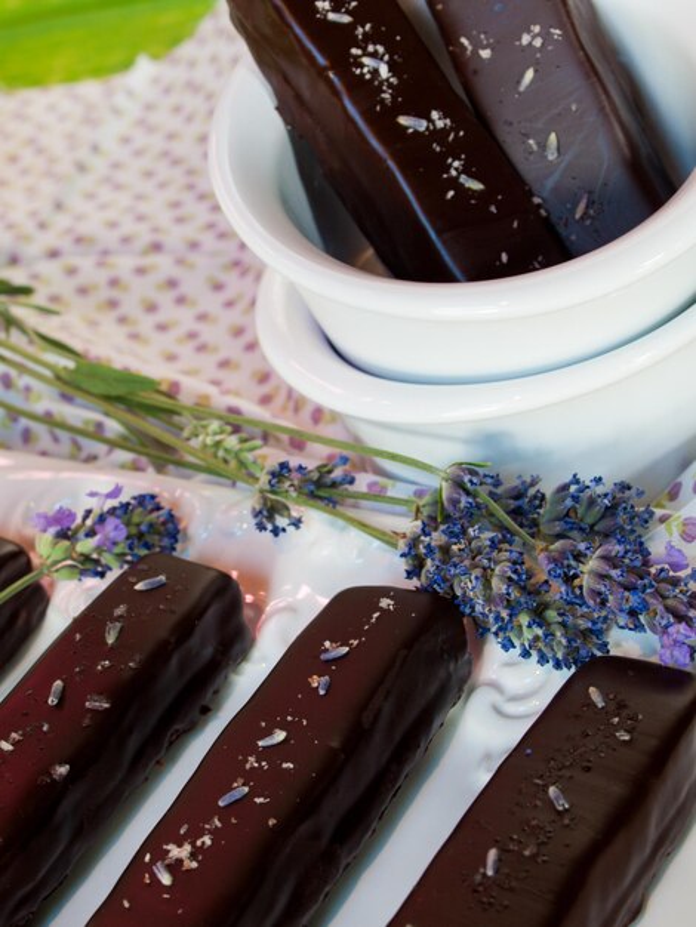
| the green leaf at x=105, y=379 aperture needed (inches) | 0.3 |
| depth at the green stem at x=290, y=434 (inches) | 16.3 |
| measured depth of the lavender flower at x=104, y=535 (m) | 0.419 |
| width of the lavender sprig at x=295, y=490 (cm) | 1.4 |
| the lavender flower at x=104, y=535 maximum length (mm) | 30 |
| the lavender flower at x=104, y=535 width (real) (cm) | 1.7 |
